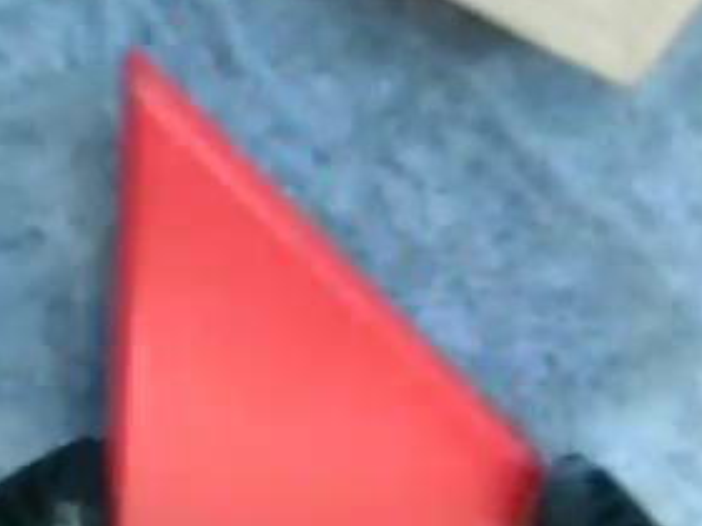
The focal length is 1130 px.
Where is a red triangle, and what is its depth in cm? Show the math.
Position in the image: (309, 477)
Edges: (110, 439), (533, 459)
Size in the image = sqrt((533 - 110)^2 + (459 - 439)^2) = 423 px
Actual size ≈ 4.2 cm
Depth = focal length * actual size / size in the image = 1130 * 4.2 / 423 = 11.2 cm
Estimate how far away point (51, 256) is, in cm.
11.1
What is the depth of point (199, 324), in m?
0.101
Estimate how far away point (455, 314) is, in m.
0.112
